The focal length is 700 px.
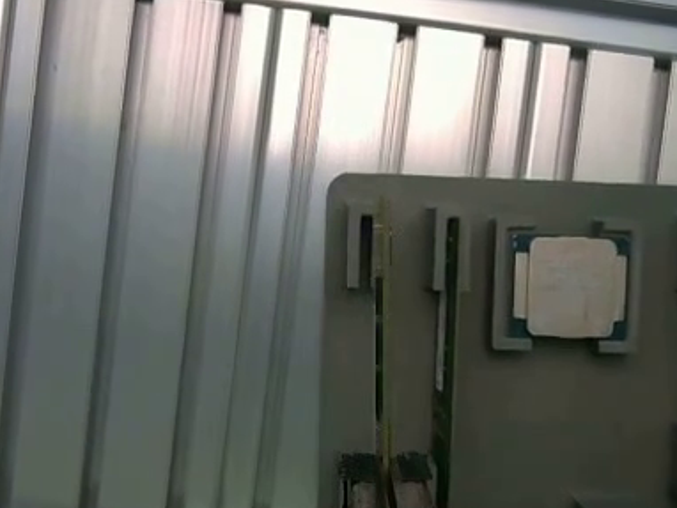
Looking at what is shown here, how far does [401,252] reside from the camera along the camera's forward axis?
0.312 metres

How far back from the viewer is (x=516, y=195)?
31.2 centimetres

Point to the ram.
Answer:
(387, 360)

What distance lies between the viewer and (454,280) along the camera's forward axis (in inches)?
11.31

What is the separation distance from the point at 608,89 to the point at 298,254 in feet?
0.533

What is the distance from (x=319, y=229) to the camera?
319mm

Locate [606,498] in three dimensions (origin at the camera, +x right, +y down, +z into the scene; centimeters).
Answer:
(12.2, 11.1, 31.4)

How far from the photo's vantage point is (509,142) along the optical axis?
1.051ft

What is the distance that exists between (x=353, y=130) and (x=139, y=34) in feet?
0.354

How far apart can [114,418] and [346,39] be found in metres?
0.203

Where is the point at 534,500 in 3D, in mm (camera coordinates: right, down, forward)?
(89, 112, 313)

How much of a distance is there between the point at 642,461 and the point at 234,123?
0.792 feet

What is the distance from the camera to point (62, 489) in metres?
0.318

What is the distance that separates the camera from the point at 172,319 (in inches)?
12.55

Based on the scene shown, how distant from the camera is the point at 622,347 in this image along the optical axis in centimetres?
30.3
